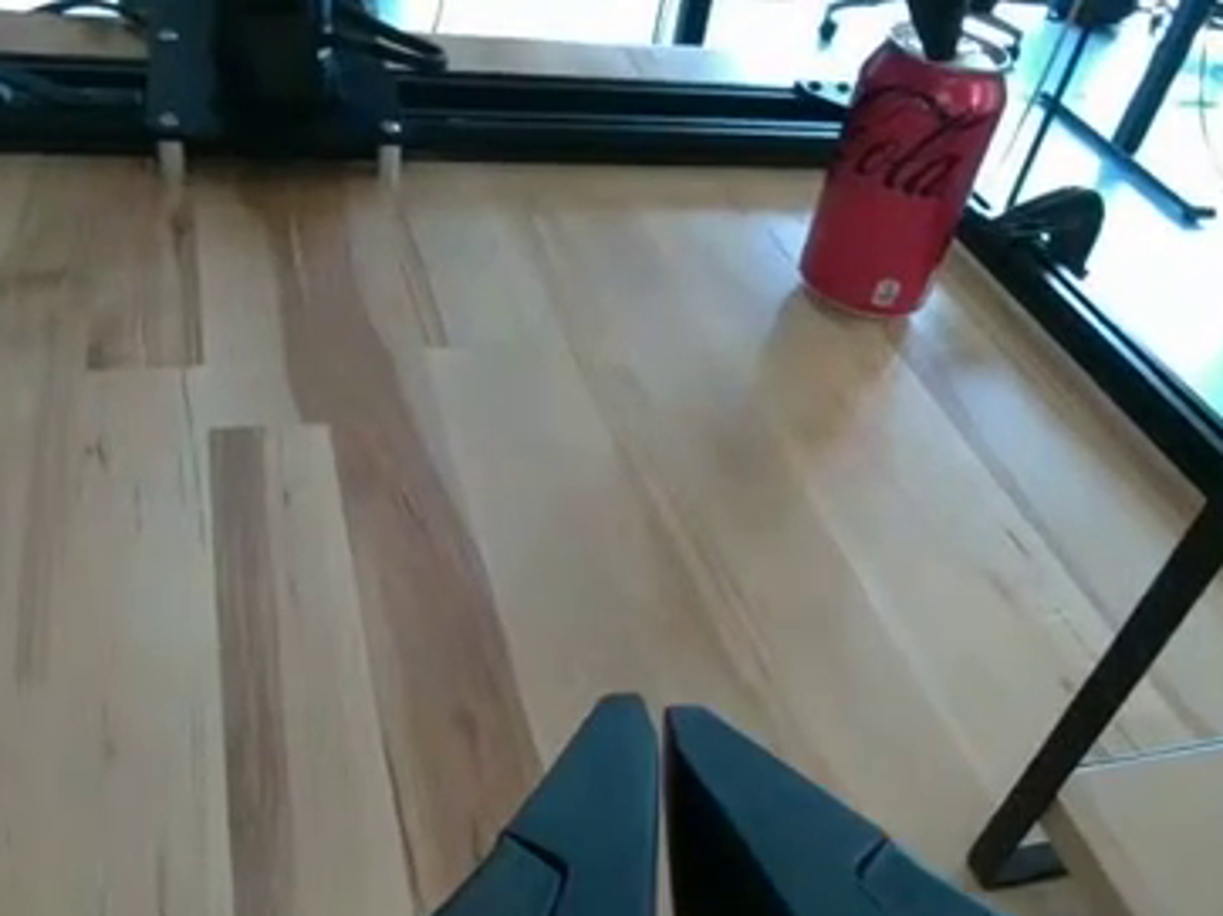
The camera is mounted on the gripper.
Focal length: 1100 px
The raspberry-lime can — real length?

It measures roughly 11.4 centimeters.

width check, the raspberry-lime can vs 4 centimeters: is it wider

yes

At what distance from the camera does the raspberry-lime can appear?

That's 46.1 centimeters.

